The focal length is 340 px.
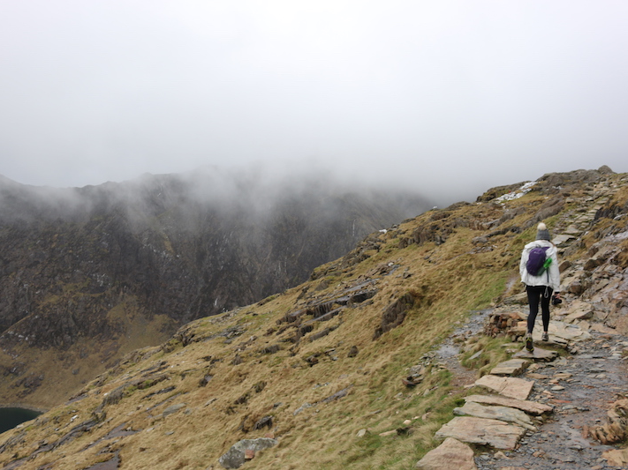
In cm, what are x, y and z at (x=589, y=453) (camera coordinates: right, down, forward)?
(496, 395, 629)

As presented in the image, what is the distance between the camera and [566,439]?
687cm

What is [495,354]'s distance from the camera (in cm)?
1233

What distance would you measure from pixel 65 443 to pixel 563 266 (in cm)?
5174

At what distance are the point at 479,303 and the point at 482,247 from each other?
13.5m

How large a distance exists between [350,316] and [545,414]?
25514mm

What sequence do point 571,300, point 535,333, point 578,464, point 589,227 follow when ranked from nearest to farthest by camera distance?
point 578,464 → point 535,333 → point 571,300 → point 589,227

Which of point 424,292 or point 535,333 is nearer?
point 535,333

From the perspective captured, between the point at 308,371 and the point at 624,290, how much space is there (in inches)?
711

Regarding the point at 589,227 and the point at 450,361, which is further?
the point at 589,227

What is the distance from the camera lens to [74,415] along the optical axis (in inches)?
1961

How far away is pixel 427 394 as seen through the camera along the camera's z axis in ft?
40.1

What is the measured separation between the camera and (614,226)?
722 inches

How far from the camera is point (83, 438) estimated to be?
1488 inches

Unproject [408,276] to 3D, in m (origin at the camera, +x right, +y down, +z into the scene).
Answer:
(9.43, 4.19, 34.50)

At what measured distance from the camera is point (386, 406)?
1340cm

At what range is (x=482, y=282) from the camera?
2388 centimetres

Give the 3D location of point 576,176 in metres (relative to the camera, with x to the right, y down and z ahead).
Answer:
(46.23, -10.22, 61.61)

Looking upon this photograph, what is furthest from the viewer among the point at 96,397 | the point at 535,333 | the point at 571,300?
the point at 96,397

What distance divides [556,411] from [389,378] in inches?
362

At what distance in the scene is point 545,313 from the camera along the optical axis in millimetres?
11284

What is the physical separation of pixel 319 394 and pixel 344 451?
8.51m

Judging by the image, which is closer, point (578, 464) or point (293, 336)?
point (578, 464)
